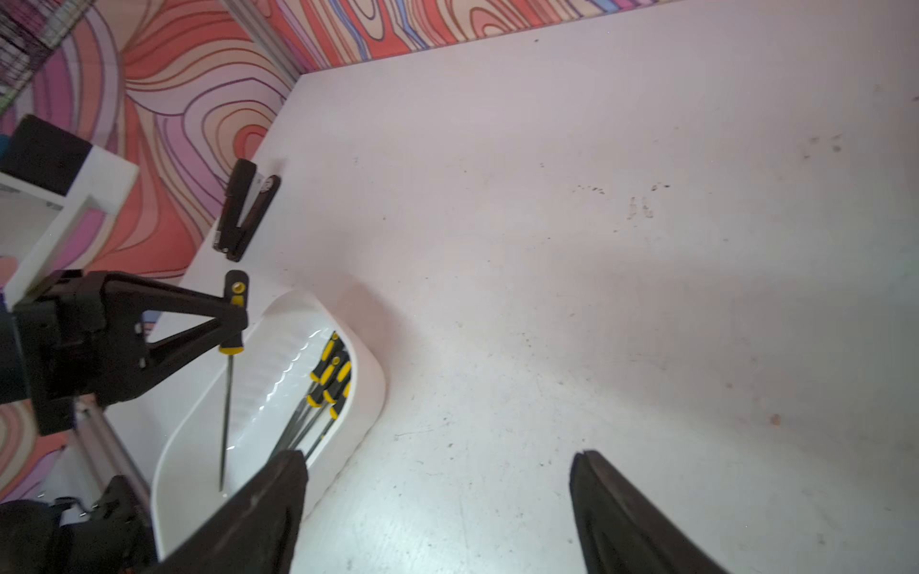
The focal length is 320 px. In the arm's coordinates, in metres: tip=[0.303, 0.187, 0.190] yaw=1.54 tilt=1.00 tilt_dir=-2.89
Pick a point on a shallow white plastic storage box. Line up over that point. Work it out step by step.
Shallow white plastic storage box: at (369, 391)
Where the gripper would land: (541, 468)
Offset right in the picture ~ -0.135 m
Offset up in the picture ~ 0.055 m
Picture right, in the arm's axes = (cos(yaw), sin(yaw)) = (cos(1.54), sin(1.54)) = (0.031, 1.000)
Picture up, in the arm's axes = (-sin(yaw), cos(yaw)) = (-1.000, 0.031)
Move = offset right * picture right + offset up * picture up = -0.135 * (0.031, 1.000) + 0.055 * (-1.000, 0.031) = (-0.059, -0.133) m
New position = tip + move = (0.303, 0.187) + (-0.059, -0.133) = (0.244, 0.054) m
Length of the move = sqrt((-0.059)**2 + (-0.133)**2) = 0.145 m
Lined up already (within 0.02 m)? 0.145 >= 0.02, so no
